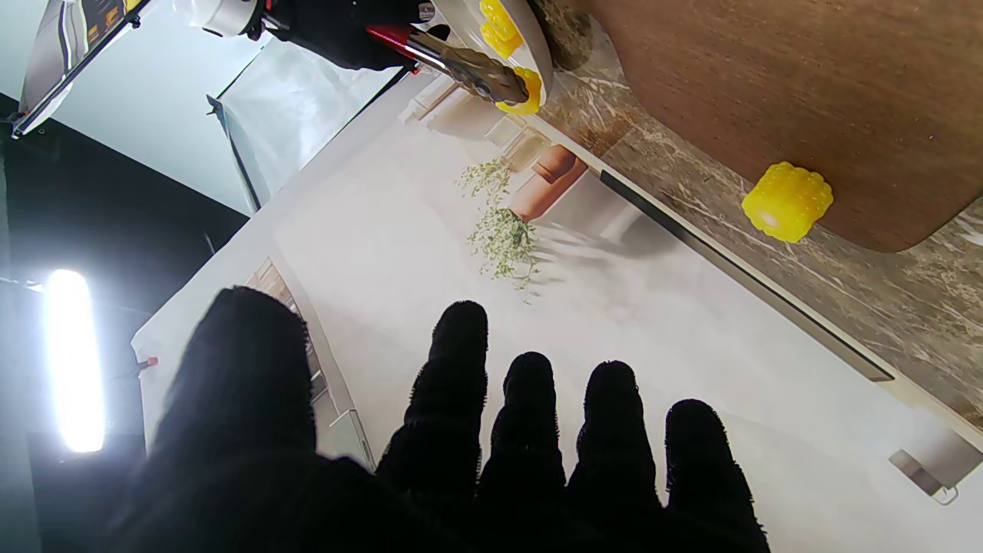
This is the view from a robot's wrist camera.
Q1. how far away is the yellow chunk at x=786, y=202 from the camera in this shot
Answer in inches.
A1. 10.6 inches

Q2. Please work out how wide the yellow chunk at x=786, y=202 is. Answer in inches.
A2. 1.7 inches

